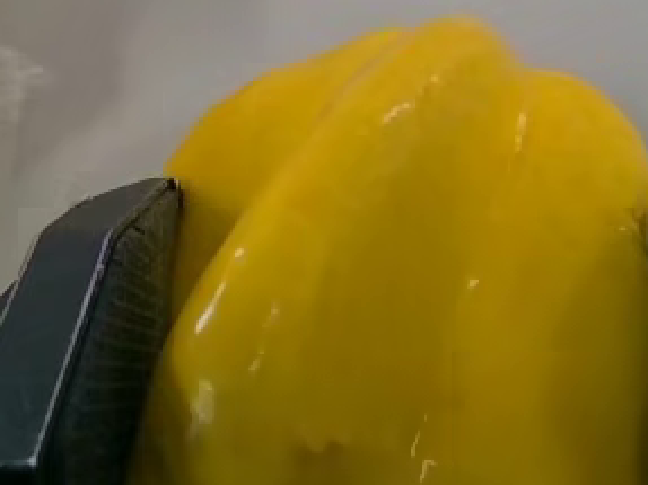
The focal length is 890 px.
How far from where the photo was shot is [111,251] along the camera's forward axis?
7.2 centimetres

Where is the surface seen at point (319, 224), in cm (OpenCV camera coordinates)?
(0.0, -0.1, 7.1)

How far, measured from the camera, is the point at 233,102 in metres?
0.102

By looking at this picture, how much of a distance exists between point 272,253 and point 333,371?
1.0 cm

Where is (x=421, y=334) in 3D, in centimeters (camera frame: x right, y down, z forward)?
(0.8, 0.7, 7.2)

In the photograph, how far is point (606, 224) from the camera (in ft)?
0.271

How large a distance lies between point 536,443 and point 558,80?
0.134ft

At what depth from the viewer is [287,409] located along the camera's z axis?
66 mm

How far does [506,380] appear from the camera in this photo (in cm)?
7.2

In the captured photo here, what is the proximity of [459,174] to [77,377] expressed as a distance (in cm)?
3.8

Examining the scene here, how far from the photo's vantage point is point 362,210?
7.3 centimetres

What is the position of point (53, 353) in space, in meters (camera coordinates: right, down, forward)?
(-0.019, 0.008, 0.062)

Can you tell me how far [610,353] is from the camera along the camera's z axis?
7.7 centimetres

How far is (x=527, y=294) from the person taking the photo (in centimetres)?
7.6

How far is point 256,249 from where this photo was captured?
7.0cm

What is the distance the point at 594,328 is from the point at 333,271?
24mm
